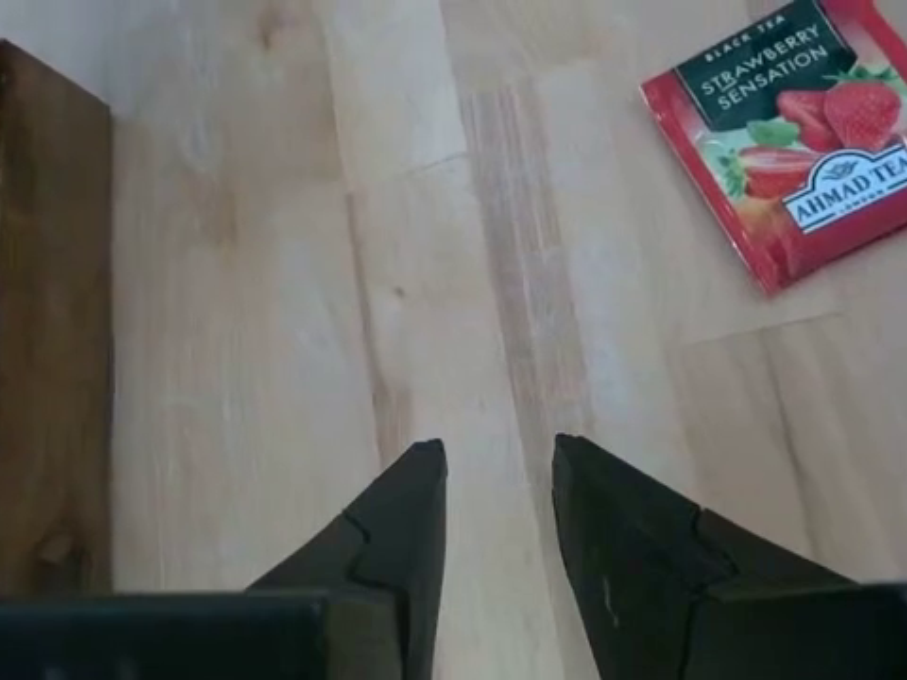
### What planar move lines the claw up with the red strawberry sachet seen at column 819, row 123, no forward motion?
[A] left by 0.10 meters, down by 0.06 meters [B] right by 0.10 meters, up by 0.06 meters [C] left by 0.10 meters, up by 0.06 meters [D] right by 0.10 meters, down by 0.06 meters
[B] right by 0.10 meters, up by 0.06 meters

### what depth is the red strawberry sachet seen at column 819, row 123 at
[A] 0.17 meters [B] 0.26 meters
[A] 0.17 meters

